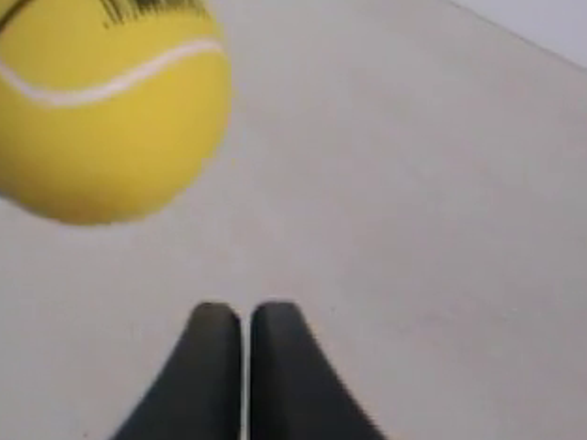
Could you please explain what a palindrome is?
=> A palindrome is a word or phrase that reads the same forwards and backwards, such as "level".
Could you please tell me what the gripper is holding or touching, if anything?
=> Nothing
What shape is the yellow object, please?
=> Round, like a sphere
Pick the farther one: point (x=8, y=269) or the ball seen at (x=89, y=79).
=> Point (x=8, y=269)
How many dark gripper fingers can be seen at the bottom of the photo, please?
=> Two
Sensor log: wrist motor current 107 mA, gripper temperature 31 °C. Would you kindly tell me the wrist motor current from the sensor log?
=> The wrist motor current is 107 mA.
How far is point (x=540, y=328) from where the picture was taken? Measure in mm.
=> 519 mm
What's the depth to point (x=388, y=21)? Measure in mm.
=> 927 mm
